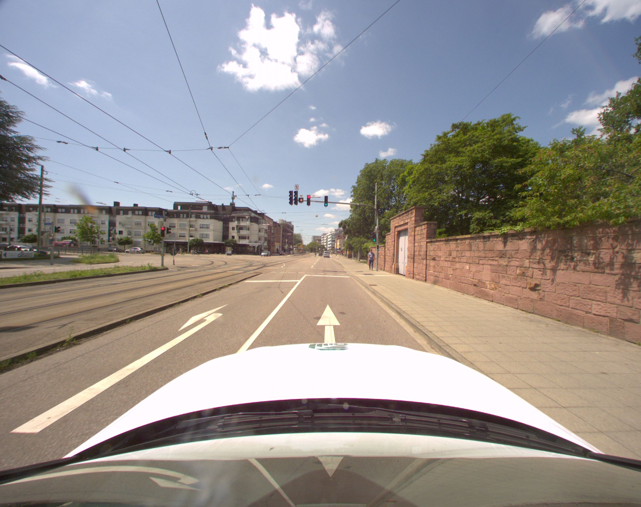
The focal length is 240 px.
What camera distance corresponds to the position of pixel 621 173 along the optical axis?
4.48 m

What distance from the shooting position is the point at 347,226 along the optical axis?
101 feet

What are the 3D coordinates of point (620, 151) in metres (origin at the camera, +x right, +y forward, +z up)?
(5.17, 4.19, 1.73)

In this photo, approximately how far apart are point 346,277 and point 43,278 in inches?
533

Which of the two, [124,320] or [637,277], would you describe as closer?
[637,277]

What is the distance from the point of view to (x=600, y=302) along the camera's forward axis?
13.5 feet

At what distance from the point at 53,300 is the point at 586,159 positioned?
12879mm

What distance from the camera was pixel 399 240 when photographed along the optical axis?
1641cm

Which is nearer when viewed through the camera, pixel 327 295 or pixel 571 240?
pixel 571 240

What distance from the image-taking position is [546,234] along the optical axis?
5.16 meters

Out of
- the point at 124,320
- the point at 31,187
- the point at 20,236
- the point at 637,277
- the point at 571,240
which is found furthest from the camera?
the point at 20,236

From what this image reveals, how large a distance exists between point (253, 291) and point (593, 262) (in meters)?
8.76

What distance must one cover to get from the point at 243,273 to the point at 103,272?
22.3 feet

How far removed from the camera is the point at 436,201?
17.7 metres

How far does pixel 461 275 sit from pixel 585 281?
404 centimetres

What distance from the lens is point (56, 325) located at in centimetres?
451

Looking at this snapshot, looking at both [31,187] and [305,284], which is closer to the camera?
[305,284]

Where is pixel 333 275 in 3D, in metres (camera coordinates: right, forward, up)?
(0.52, 15.05, -1.47)

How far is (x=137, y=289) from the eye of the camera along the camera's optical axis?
8727 mm

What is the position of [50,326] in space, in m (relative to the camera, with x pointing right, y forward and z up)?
(-5.04, 4.40, -1.35)

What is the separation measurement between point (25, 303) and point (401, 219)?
1574 centimetres

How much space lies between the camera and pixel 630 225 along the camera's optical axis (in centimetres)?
372

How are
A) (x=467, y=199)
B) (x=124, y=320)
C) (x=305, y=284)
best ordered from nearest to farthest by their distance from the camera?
(x=124, y=320)
(x=305, y=284)
(x=467, y=199)
